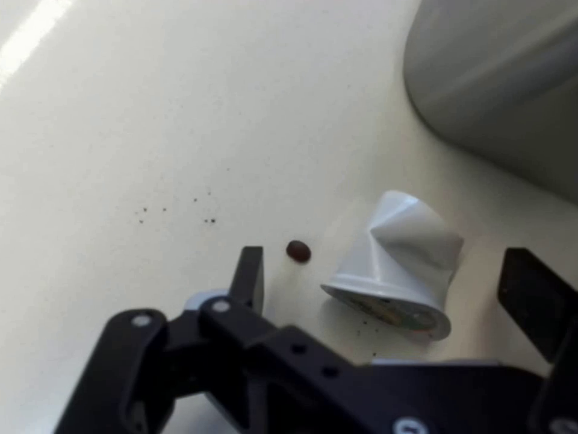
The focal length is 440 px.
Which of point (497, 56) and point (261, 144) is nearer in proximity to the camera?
point (497, 56)

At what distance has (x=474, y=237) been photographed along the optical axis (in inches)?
7.77

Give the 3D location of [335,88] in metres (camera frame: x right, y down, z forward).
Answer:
(0.020, -0.055, 0.189)

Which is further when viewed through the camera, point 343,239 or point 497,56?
point 343,239

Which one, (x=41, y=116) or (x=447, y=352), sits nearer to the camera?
(x=41, y=116)

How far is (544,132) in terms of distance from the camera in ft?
0.488

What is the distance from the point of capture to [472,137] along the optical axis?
17.7 cm

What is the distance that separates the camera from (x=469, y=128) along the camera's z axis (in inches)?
6.74

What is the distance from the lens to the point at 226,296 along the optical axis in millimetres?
119

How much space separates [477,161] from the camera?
19.8 centimetres

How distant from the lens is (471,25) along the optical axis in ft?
0.467

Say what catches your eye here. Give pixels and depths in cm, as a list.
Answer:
- k-cup [391, 264]: 15.5 cm
- white tabletop [90, 270]: 17.5 cm

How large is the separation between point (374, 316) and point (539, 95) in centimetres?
10.2

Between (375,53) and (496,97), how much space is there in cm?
6.4

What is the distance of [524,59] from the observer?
12.4 cm

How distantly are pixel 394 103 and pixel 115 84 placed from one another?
0.116 m

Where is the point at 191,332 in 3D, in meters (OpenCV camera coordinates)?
(-0.025, 0.029, 0.113)

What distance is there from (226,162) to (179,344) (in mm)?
90
